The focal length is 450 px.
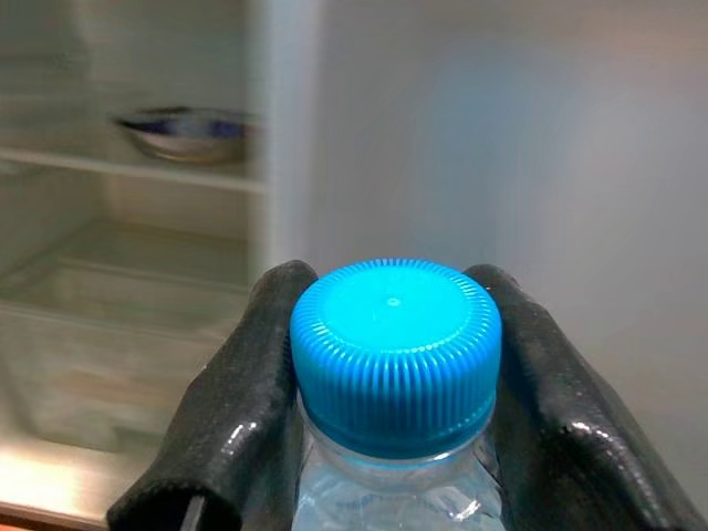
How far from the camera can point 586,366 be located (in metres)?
0.06

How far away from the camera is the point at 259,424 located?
56mm

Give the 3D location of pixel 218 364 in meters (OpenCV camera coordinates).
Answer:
(-0.019, 0.015, 0.064)

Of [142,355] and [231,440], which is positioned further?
[142,355]

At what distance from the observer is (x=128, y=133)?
0.43m

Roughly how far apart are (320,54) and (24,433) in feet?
2.15

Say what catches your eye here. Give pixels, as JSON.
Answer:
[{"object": "blue-capped water bottle", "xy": [395, 366]}]

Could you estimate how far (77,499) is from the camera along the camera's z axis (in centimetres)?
53.3

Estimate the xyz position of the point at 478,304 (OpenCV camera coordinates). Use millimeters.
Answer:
(20, 7, 69)

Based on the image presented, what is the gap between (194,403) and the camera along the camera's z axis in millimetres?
59

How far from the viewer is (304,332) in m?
0.07

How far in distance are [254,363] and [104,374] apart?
0.56 m

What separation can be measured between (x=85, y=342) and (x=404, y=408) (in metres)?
0.55

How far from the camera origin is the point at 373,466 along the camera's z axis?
0.06m

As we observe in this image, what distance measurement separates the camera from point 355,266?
80mm

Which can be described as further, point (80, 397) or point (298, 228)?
point (80, 397)

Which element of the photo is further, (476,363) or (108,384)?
(108,384)
